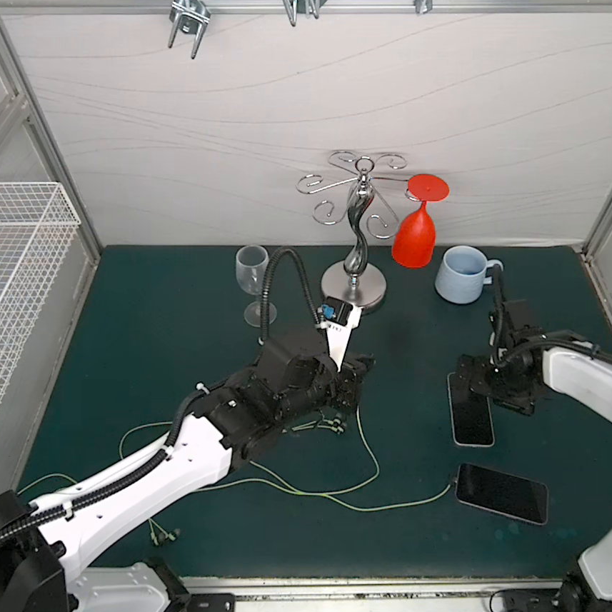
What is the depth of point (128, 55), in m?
0.909
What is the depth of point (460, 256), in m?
1.133
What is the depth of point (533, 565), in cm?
82.4
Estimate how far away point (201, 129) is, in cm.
103.1
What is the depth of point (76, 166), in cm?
108.0
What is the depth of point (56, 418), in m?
0.978
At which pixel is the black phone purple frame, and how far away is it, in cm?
(483, 488), 106.2 cm
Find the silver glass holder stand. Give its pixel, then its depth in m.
(356, 193), 0.947 m
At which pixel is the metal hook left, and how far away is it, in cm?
(190, 15), 81.8 cm
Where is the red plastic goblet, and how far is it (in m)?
(415, 233), 0.991 m
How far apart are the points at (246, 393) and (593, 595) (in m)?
0.504
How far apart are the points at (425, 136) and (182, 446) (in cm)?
77.4
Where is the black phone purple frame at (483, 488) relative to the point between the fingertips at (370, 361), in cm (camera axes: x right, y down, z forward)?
25.5, 29.4, 29.1
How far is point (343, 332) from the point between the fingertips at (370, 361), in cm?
11.1
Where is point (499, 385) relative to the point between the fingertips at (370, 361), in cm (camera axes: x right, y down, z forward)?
20.6, 4.3, 4.8
